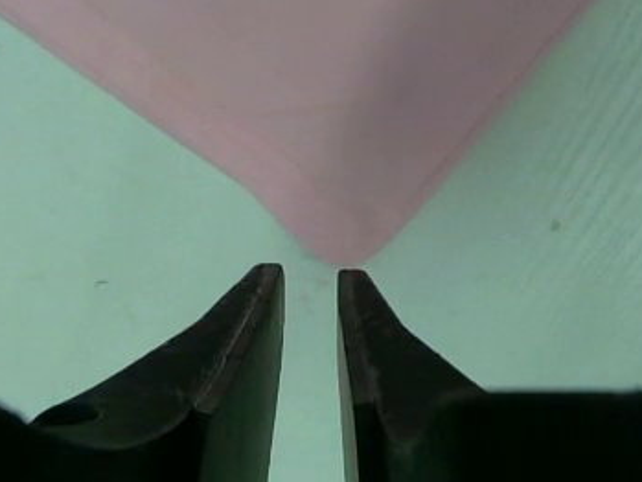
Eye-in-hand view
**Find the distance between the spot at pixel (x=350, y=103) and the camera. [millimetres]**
The spot at pixel (x=350, y=103) sits about 207 millimetres away.

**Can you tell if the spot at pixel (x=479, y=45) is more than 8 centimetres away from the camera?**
Yep

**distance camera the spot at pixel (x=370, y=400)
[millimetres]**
It's about 82 millimetres away.

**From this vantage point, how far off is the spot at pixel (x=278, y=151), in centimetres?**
22.0 centimetres from the camera.

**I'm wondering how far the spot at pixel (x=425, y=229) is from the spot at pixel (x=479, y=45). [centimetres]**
Roughly 5.8 centimetres in a straight line.

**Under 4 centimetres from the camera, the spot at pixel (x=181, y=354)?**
Nope

